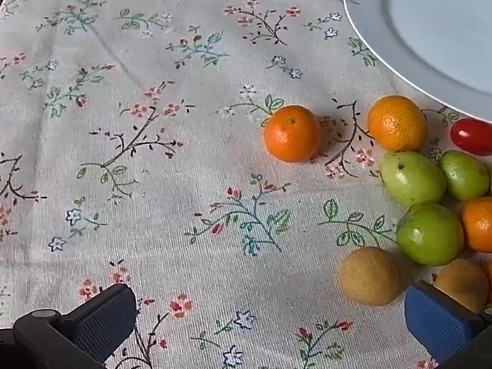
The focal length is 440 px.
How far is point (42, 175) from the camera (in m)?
0.223
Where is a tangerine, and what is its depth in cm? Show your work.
Position in the image: (292, 133)
Edges: (263, 133), (321, 133)
Span in pixels = 321 - 263 = 58 px
Physical span ≈ 3.0 cm
Depth = focal length * physical span / span in pixels = 440 * 3.0 / 58 = 22.8 cm
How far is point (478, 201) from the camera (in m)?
0.199
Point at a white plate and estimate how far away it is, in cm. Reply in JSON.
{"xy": [445, 21], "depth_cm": 29.8}
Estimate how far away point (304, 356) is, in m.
0.180
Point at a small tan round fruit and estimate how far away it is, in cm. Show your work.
Position in the image: (370, 278)
Edges: (338, 282), (400, 271)
Span in pixels = sqrt((400 - 338)^2 + (282 - 271)^2) = 63 px
Physical span ≈ 2.7 cm
Depth = focal length * physical span / span in pixels = 440 * 2.7 / 63 = 18.9 cm
